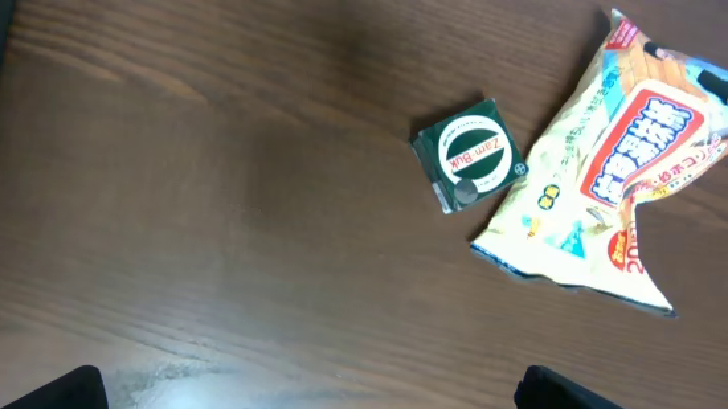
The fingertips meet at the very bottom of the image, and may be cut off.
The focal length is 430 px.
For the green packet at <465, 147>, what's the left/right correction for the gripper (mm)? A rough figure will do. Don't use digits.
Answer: One hundred twelve millimetres right.
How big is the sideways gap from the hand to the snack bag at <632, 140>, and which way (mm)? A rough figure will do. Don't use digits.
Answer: Two hundred seventeen millimetres right.
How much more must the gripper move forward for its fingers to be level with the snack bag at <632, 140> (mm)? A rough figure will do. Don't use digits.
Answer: Two hundred fourteen millimetres.
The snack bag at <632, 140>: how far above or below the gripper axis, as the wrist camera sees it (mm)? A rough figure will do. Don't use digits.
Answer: Six millimetres up.
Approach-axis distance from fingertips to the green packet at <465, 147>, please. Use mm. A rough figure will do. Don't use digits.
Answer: Two hundred thirty-three millimetres.
